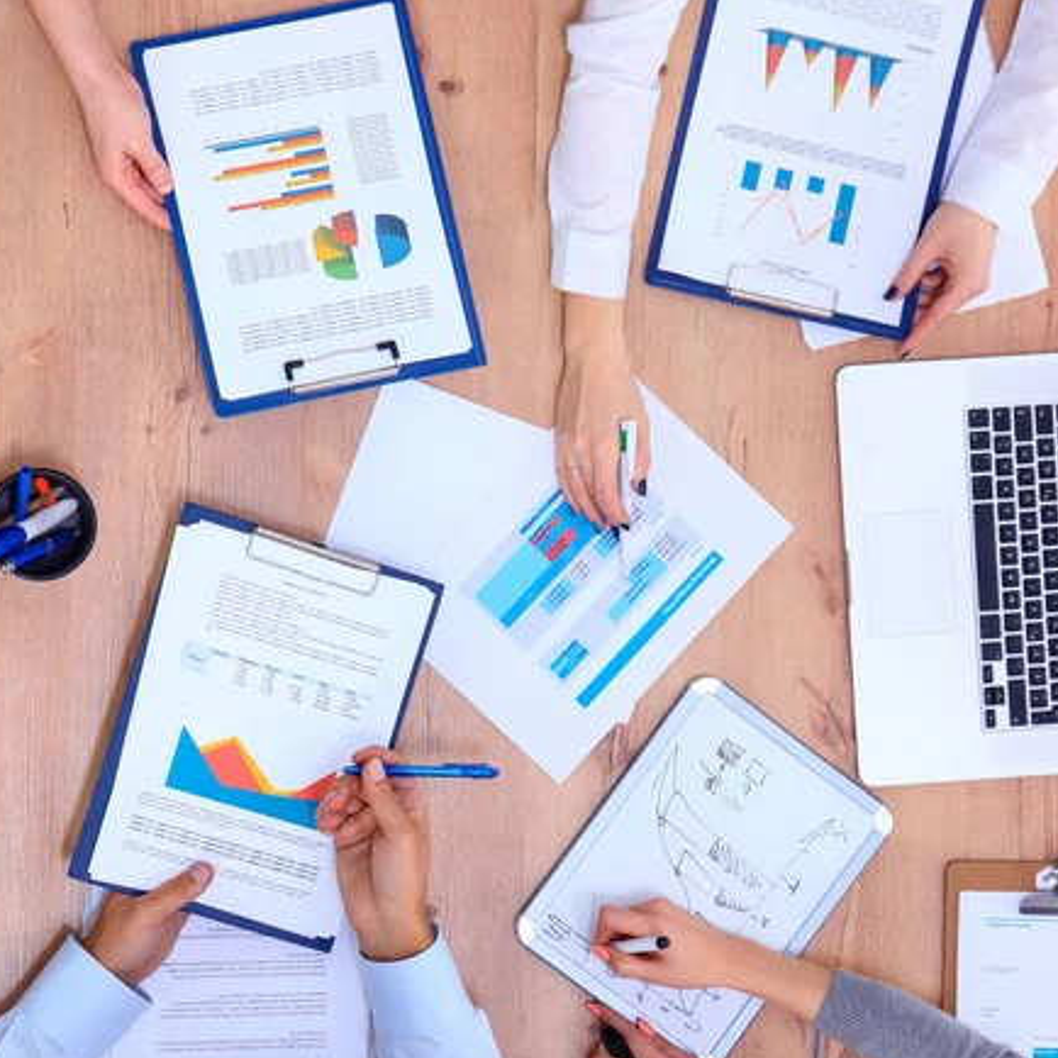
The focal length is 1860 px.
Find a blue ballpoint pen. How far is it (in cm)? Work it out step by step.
Pixel: (432, 771)
Opposite edges: (342, 771), (498, 771)
Size in pixels = 498 − 342 = 156 px
Actual size ≈ 12.7 cm
Distance = focal length × actual size / size in pixels = 1860 × 12.7 / 156 = 151.4 cm
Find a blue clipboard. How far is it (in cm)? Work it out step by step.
Pixel: (123, 722)
Opposite edges: (123, 893), (376, 566)
Size in pixels = √((376 − 123)² + (893 − 566)²) = 413 px
Actual size ≈ 34.2 cm
Distance = focal length × actual size / size in pixels = 1860 × 34.2 / 413 = 154.0 cm
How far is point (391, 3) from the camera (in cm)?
154.7
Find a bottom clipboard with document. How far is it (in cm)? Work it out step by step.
Pixel: (249, 720)
Opposite edges: (191, 910), (313, 544)
Size in pixels = √((313 − 191)² + (910 − 544)²) = 386 px
Actual size ≈ 32.0 cm
Distance = focal length × actual size / size in pixels = 1860 × 32.0 / 386 = 154.2 cm
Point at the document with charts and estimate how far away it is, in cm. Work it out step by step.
Pixel: (552, 561)
Opposite edges: (347, 479), (703, 625)
Size in pixels = √((703 − 347)² + (625 − 479)²) = 385 px
Actual size ≈ 32.4 cm
Distance = focal length × actual size / size in pixels = 1860 × 32.4 / 385 = 156.5 cm
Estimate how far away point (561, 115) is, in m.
1.551
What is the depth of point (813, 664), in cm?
158.4
